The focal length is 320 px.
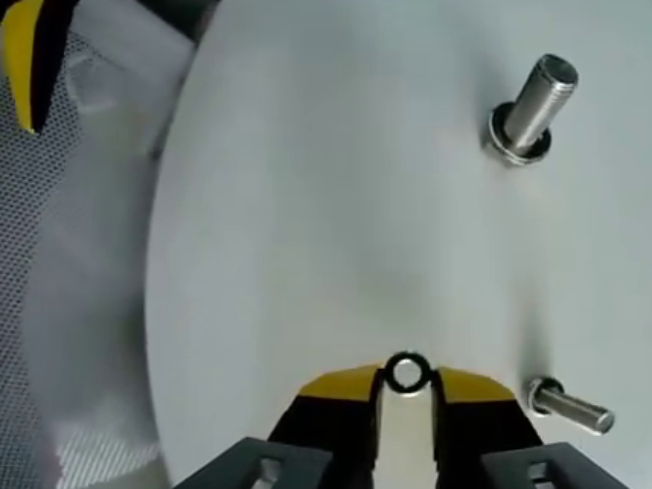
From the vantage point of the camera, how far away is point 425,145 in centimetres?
15.8

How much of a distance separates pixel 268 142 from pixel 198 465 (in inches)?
7.55

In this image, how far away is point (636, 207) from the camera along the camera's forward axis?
0.407ft

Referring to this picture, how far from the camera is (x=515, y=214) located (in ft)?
0.461

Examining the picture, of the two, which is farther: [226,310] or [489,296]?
[226,310]

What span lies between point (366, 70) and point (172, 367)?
0.208 m

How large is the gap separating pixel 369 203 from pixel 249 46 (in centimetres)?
15.6

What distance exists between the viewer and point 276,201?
6.58 inches

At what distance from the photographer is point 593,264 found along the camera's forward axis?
0.412ft

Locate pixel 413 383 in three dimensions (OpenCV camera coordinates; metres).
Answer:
(0.035, 0.059, 0.125)

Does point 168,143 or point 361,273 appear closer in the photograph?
point 361,273

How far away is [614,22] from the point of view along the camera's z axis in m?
0.152

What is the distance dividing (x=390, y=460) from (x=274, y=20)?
29.4cm

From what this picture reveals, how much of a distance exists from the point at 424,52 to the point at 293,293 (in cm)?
16.5

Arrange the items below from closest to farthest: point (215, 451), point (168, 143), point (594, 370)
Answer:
point (594, 370) < point (215, 451) < point (168, 143)

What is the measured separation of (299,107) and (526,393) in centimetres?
19.8

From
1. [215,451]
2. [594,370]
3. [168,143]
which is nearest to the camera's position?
[594,370]

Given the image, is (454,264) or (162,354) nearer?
(454,264)

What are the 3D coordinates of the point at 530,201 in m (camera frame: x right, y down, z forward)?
(0.104, -0.022, 0.140)

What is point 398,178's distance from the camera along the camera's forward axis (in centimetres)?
15.7

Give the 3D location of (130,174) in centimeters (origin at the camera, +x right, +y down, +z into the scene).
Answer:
(-14.2, -4.6, 19.6)

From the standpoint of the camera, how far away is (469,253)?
14.2 centimetres

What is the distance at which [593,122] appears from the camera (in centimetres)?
14.1
